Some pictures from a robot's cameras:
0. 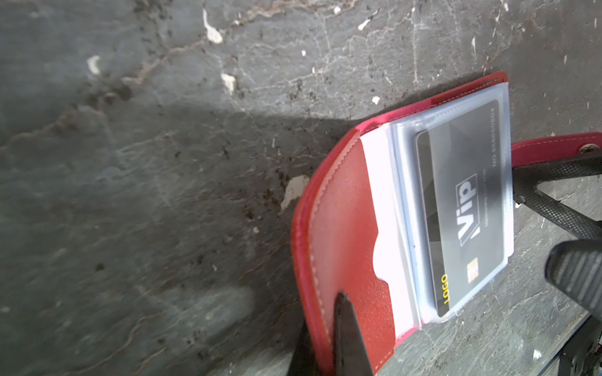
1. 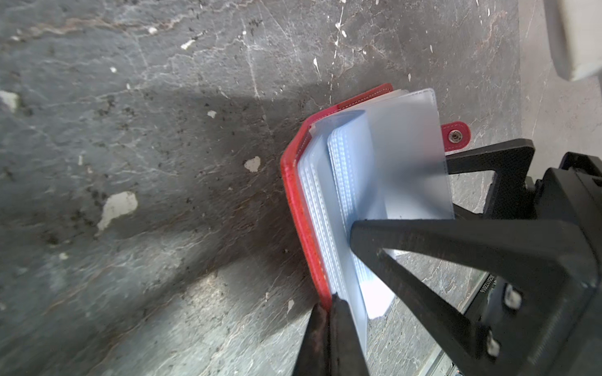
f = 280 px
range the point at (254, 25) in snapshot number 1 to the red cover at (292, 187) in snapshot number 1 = 8.2 centimetres.
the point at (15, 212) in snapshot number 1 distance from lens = 8.7 centimetres.
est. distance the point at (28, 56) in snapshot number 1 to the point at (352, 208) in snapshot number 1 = 11.4 centimetres.
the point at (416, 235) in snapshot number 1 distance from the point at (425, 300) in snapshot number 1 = 3.0 centimetres.
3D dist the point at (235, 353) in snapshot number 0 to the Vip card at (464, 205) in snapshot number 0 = 10.7 centimetres.
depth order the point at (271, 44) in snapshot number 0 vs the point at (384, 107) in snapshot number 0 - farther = The point at (384, 107) in snapshot number 0.
